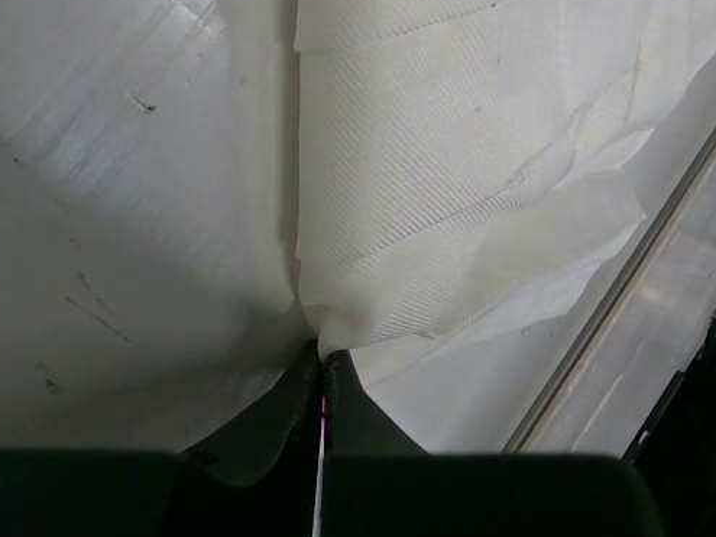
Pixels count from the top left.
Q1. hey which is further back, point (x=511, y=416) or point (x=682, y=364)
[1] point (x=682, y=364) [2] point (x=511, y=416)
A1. 1

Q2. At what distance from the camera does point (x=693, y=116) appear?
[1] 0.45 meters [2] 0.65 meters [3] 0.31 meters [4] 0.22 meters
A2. 3

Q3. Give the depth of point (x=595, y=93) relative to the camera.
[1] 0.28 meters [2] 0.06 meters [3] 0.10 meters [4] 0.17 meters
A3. 4

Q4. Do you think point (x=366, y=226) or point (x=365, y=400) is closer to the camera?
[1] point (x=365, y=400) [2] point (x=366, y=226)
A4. 1

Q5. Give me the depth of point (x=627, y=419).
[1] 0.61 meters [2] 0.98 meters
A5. 1

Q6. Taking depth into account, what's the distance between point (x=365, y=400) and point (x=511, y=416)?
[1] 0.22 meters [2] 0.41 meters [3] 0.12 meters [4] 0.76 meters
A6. 1

